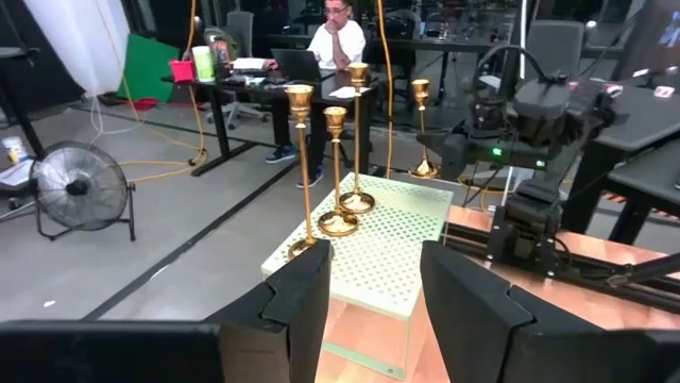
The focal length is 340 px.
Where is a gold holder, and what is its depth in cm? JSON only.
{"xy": [338, 222], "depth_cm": 56.2}
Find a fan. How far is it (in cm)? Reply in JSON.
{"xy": [81, 190], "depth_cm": 204.4}
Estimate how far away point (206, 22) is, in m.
4.181
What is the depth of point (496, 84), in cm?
50.4
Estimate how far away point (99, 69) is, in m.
4.893
